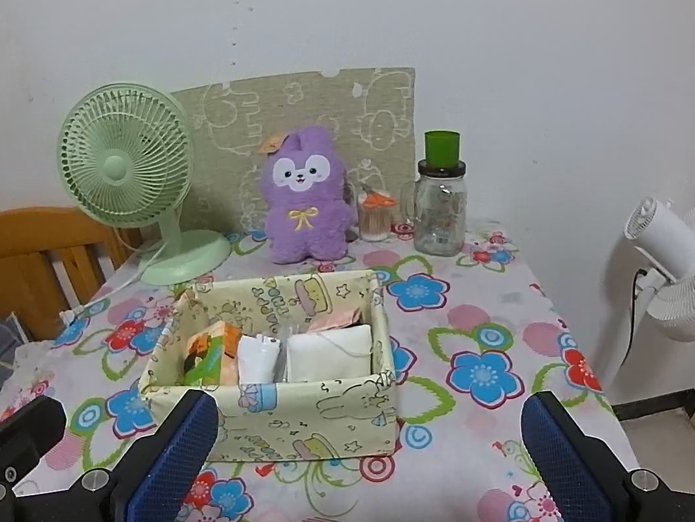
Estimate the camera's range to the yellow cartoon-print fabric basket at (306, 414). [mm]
278 millimetres
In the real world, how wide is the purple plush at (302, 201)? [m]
0.129 metres
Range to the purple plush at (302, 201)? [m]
0.592 metres
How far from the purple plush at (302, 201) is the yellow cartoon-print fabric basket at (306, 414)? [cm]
38.6 centimetres
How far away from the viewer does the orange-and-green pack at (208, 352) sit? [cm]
32.2 centimetres
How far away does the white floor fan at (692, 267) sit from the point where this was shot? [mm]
555 millimetres
